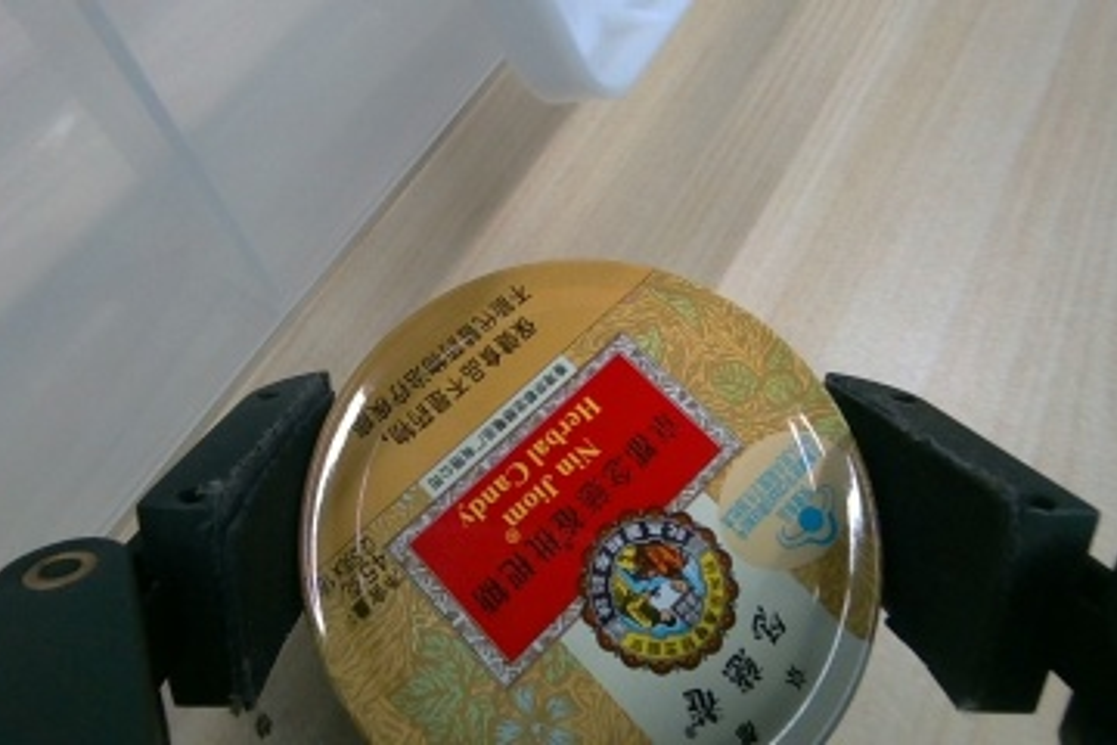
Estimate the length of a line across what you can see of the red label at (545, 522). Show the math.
Actual size ≈ 3.3 cm
Edges: (459, 603), (672, 404)
Size in pixels = √((672 − 459)² + (603 − 404)²) = 291 px
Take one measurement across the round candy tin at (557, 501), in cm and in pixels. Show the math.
Actual size ≈ 6.4 cm
Edges: (308, 501), (870, 501)
Size in pixels = 870 − 308 = 562 px
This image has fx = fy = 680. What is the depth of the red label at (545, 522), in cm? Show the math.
Depth = focal length × actual size / size in pixels = 680 × 3.3 / 291 = 7.7 cm
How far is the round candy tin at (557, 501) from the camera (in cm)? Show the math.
Depth = focal length × actual size / size in pixels = 680 × 6.4 / 562 = 7.7 cm
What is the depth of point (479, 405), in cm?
7.9
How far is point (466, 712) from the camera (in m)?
0.069
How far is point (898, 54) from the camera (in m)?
0.150
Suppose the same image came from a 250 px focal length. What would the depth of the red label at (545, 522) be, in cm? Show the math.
Depth = focal length × actual size / size in pixels = 250 × 3.3 / 291 = 2.8 cm
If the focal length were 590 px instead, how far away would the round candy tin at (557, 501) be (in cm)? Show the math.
Depth = focal length × actual size / size in pixels = 590 × 6.4 / 562 = 6.7 cm
